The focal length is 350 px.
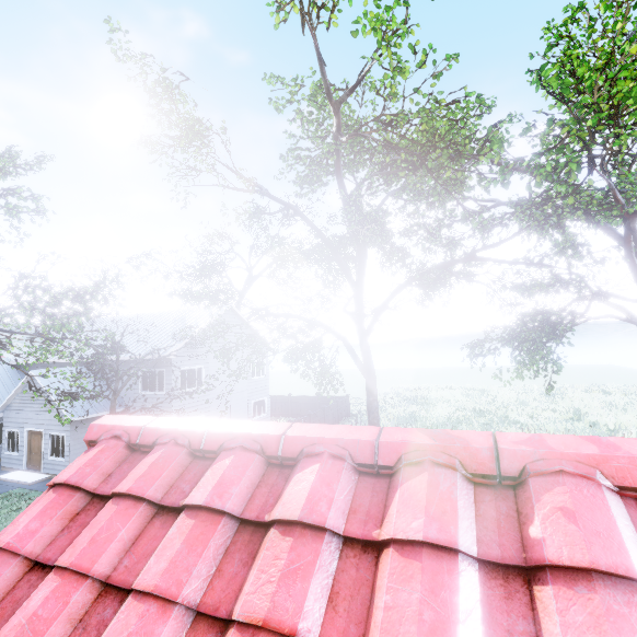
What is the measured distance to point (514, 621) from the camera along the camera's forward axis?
1188 mm

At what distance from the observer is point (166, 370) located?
66.0 feet

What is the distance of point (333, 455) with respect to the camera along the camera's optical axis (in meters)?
1.91

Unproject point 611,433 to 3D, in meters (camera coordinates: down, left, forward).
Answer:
(7.07, -17.94, 21.11)

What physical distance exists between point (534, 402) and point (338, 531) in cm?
3509

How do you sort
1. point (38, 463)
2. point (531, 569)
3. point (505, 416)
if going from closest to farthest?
point (531, 569) → point (38, 463) → point (505, 416)

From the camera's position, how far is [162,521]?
1.95 metres

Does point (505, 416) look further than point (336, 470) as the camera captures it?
Yes

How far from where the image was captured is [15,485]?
18.2 m

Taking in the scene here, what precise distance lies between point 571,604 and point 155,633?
1.52m

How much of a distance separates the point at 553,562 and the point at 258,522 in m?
1.25

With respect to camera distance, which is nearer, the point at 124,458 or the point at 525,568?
the point at 525,568

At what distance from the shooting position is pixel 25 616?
1.62 meters

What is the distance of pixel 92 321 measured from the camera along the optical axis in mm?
29699

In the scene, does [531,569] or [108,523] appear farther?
[108,523]

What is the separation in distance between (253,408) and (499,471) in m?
26.5

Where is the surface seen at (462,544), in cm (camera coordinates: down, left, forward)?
(88, -56, 136)

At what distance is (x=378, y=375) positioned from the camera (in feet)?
229

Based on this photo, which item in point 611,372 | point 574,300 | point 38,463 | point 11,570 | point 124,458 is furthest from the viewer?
point 611,372

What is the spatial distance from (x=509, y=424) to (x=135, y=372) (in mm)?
23993

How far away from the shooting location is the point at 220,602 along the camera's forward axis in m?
1.51

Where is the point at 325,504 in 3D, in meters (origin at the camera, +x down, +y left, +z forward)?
(0.87, -0.04, 1.66)

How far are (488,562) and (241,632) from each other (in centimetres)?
97
